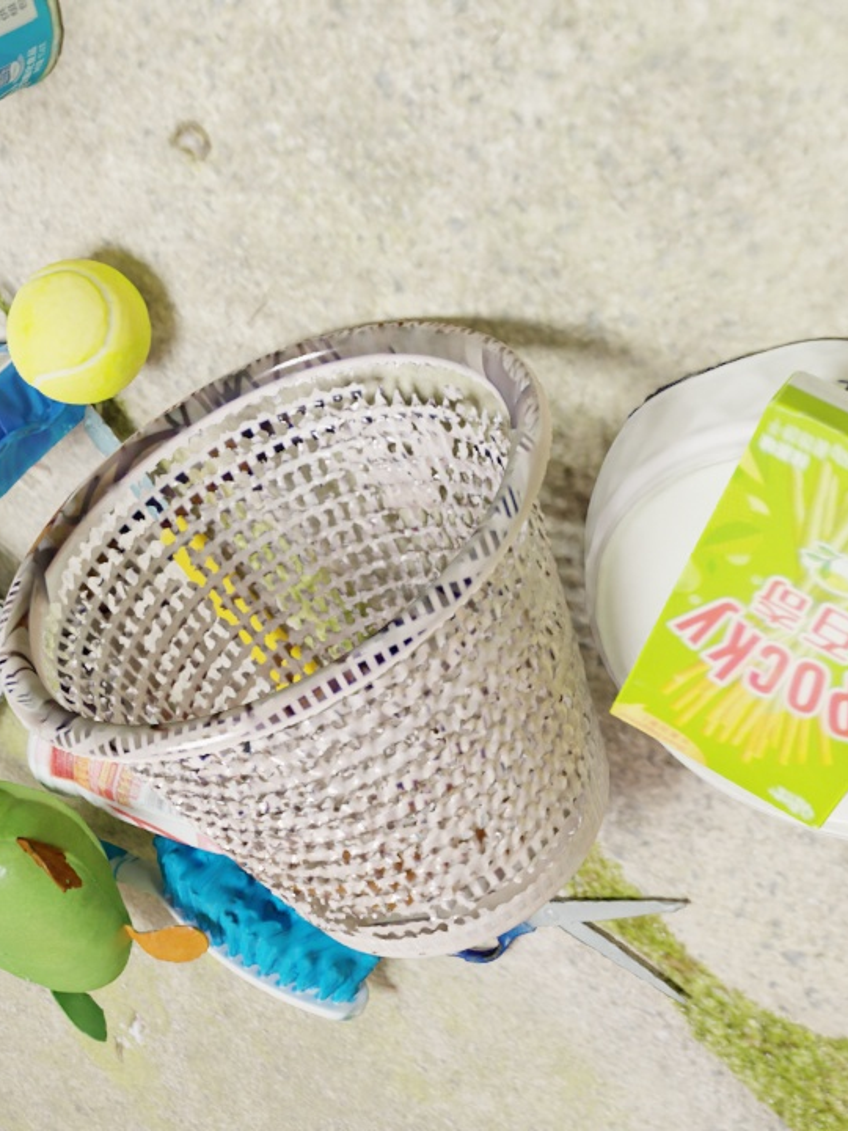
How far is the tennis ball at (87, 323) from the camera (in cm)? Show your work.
Edge pixels: (6, 331), (152, 331)
Real size ≈ 6.6 cm
Size in the image = 152 − 6 = 146 px
Focal length ≈ 1440 px
Distance from the camera = focal length × real size / size in the image = 1440 × 6.6 / 146 = 65.1 cm
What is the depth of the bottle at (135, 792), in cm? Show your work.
Edge pixels: (28, 760), (221, 848)
Real size ≈ 12.0 cm
Size in the image = √((221 − 28)² + (848 − 760)²) = 212 px
Distance from the camera = focal length × real size / size in the image = 1440 × 12.0 / 212 = 81.5 cm
